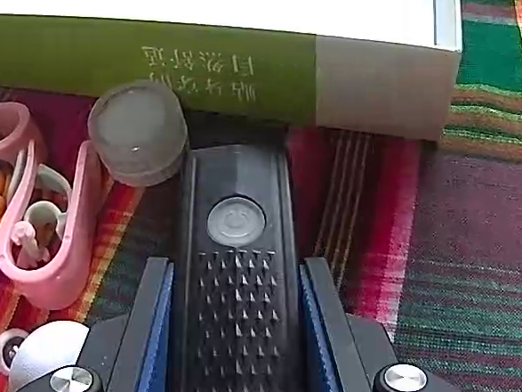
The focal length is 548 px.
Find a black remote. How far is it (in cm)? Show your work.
Position in the image: (233, 253)
Endpoints: (178, 273), (297, 273)
Span in the image = 297 - 178 = 119 px
True span ≈ 2.5 cm
Depth = focal length · true span / span in the image = 548 · 2.5 / 119 = 11.5 cm
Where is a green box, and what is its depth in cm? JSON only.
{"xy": [91, 66], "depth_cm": 16.9}
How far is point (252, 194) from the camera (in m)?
0.123
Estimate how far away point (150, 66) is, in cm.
16.2
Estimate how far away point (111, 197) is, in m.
0.156
